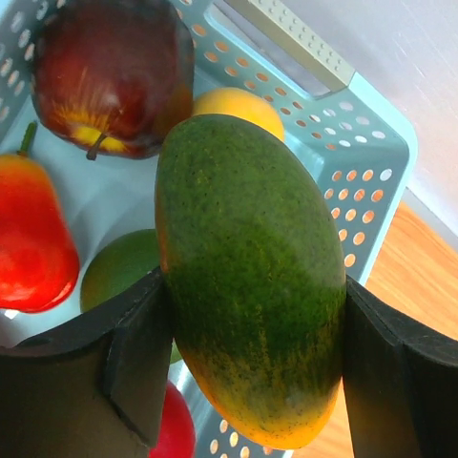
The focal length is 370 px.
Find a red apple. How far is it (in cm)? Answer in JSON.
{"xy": [113, 81], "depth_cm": 16.0}
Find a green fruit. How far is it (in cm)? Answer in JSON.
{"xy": [252, 266], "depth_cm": 9.9}
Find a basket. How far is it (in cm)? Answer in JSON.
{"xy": [352, 140], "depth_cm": 24.8}
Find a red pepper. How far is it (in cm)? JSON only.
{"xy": [12, 258], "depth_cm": 16.1}
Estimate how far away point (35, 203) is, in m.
0.18
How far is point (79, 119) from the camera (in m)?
0.16
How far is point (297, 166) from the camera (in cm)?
11.6
